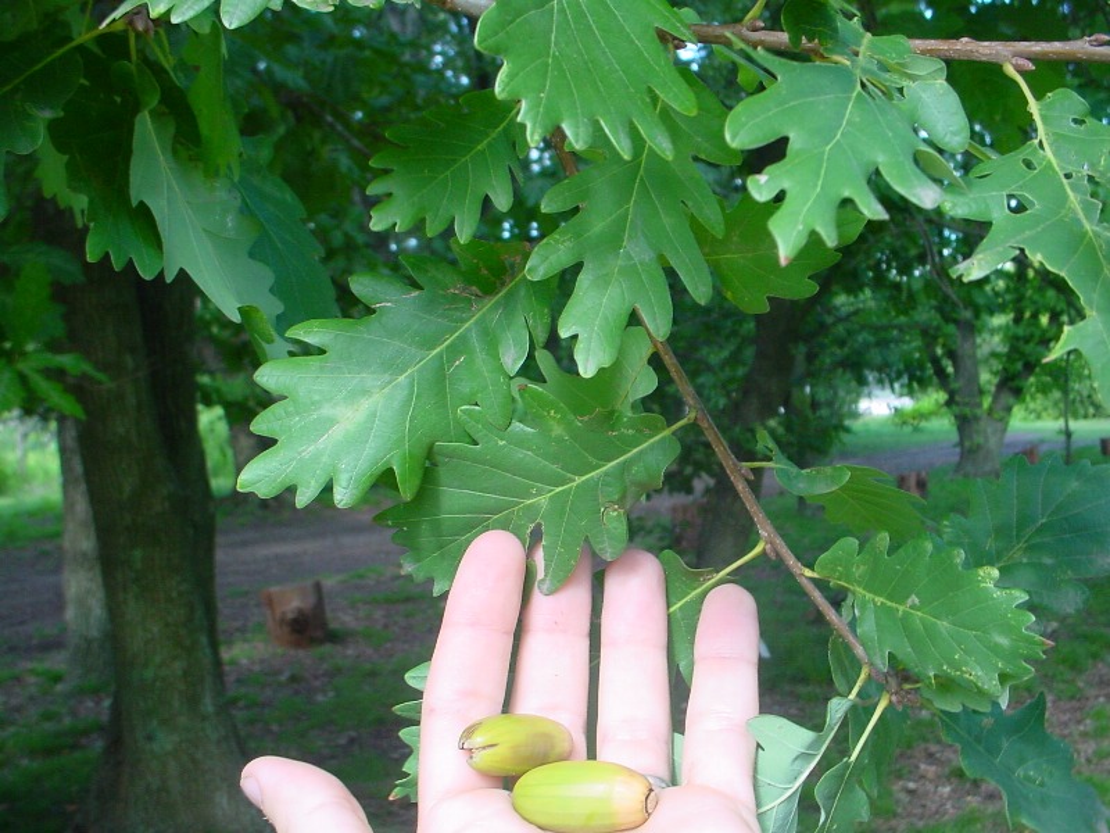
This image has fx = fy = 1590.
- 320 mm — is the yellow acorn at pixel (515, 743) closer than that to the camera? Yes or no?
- no
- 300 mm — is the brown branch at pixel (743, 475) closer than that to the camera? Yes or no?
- no
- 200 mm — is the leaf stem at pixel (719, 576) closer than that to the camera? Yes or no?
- no
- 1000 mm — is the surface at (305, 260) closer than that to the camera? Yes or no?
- yes
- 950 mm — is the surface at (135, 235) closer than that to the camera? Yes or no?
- yes
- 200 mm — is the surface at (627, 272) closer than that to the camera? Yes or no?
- no
